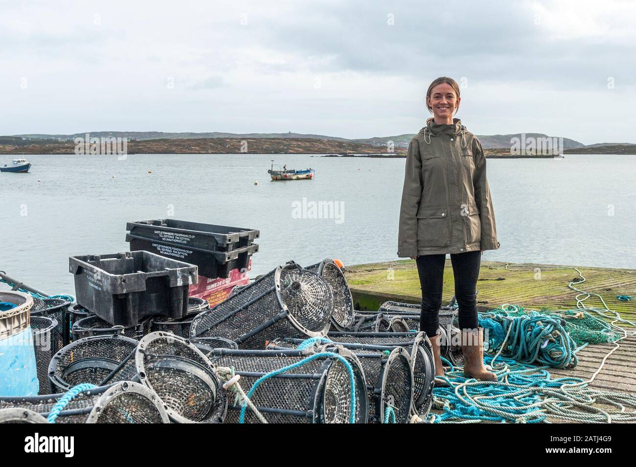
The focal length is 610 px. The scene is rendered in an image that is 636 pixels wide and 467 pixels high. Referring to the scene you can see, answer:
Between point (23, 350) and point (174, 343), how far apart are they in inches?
47.6

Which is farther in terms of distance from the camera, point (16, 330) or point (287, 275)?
point (287, 275)

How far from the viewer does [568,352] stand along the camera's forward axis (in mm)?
4656

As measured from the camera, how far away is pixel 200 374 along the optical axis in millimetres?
2926

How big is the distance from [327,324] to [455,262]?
1060 mm

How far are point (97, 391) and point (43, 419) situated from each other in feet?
1.40

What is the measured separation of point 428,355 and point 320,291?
3.46 feet

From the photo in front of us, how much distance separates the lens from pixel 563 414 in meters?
3.64

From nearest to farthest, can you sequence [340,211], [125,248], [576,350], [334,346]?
[334,346]
[576,350]
[125,248]
[340,211]

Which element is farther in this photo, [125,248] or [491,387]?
[125,248]

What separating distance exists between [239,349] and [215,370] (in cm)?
73

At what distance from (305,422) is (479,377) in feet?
5.88

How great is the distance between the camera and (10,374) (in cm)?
357

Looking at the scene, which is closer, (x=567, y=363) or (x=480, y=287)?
(x=567, y=363)

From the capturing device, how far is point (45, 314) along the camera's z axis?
551 centimetres

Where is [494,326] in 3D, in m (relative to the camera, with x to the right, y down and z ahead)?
(1.46, 0.76, 4.99)

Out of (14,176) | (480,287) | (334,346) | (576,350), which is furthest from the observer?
(14,176)

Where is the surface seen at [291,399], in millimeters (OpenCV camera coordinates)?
(-131, 830, 3035)

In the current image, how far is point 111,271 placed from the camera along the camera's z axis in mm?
6160

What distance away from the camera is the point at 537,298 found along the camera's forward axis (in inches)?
287

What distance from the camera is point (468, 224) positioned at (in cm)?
387

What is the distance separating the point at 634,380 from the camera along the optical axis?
4.38 m
